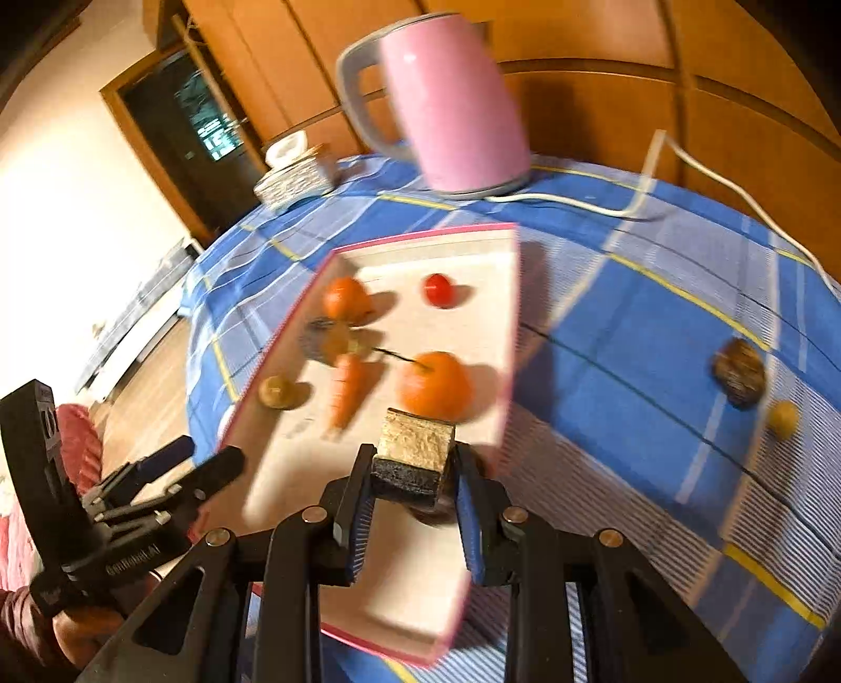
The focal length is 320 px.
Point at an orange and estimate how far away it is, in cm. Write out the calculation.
Pixel: (436, 390)
Edge pixels: (400, 378), (472, 391)
Span in pixels = sqrt((472 - 400)**2 + (391 - 378)**2) = 73 px
Real span ~ 3.9 cm
Distance = focal length * real span / span in pixels = 320 * 3.9 / 73 = 17.1 cm
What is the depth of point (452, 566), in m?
0.14
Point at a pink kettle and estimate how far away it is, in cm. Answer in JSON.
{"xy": [453, 107], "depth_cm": 25.8}
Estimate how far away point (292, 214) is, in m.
0.59
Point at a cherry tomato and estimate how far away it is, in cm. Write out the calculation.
Pixel: (439, 290)
Edge pixels: (439, 273), (439, 307)
Span in pixels = 307 - 273 = 34 px
Real span ~ 2.5 cm
Distance = focal length * real span / span in pixels = 320 * 2.5 / 34 = 23.5 cm
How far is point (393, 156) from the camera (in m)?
0.35
